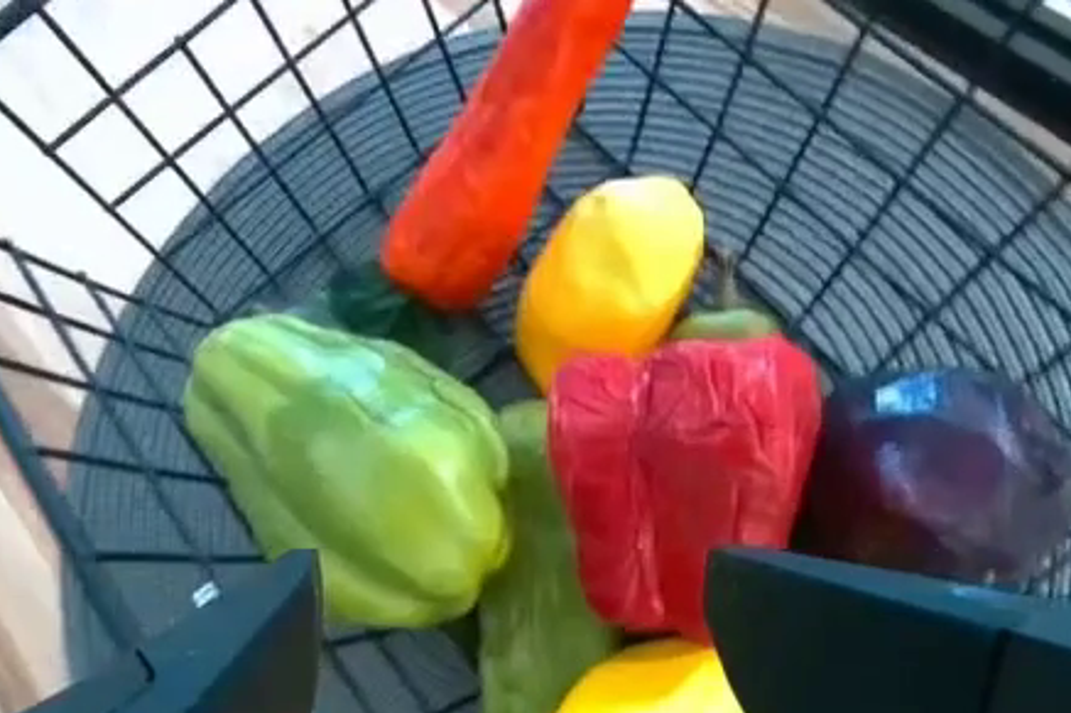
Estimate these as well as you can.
Between the red chili located at (503, 135) and the purple eggplant located at (937, 469), the more distant from the lens is the red chili.
Width-wise, the red pepper located at (675, 479) comes in at 5.5 centimeters.
The z-distance from the camera to the red pepper located at (675, 479) is 18.3 centimeters.
The camera sees the green pepper located at (351, 466) at a depth of 18.9 centimeters.
